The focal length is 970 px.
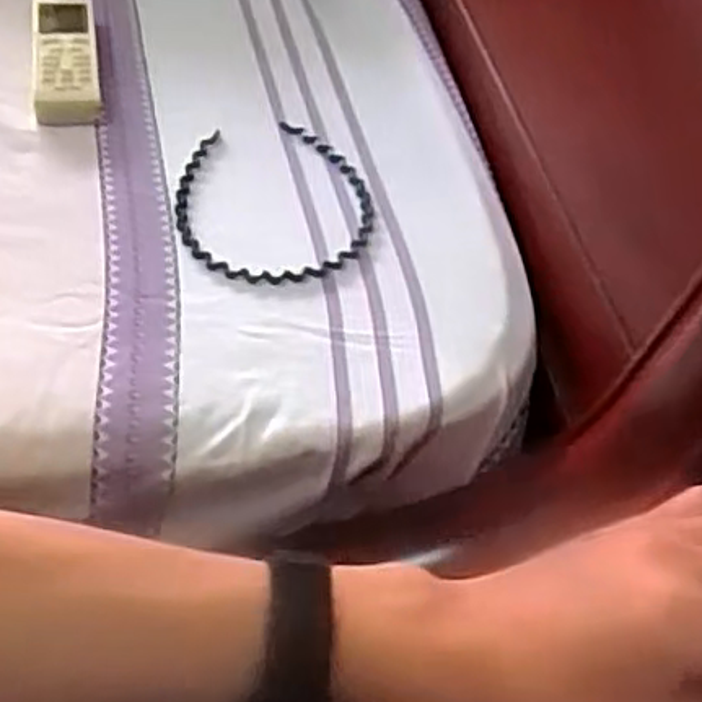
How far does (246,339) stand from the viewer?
0.53 metres

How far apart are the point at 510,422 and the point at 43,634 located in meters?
0.32

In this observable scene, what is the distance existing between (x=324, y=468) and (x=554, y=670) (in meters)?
0.20

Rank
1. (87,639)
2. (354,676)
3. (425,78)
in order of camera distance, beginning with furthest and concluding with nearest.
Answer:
(425,78) → (354,676) → (87,639)

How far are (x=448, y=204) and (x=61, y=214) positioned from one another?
1.353ft

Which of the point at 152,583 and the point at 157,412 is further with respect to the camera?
the point at 157,412

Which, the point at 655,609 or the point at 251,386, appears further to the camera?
the point at 251,386

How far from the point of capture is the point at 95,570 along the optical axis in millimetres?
317

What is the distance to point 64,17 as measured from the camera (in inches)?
27.13

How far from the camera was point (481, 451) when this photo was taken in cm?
54.9

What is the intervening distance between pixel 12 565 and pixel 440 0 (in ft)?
2.23

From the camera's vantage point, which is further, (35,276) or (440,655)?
(35,276)

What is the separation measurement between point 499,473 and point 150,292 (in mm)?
221

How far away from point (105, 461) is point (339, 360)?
0.13 metres

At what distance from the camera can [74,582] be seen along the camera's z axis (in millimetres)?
312

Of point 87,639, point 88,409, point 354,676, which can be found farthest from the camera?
point 88,409

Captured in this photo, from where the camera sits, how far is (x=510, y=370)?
53.3cm

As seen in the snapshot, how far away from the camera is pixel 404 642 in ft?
1.11

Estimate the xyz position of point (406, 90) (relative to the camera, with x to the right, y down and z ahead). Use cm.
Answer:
(4.8, -22.7, 83.9)

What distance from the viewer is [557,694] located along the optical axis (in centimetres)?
32.3

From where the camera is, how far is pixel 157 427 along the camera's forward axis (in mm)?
486

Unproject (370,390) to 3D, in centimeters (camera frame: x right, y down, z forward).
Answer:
(1.0, 2.1, 51.3)

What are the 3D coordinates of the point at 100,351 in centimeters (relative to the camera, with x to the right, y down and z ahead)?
(-13.5, 0.0, 51.2)
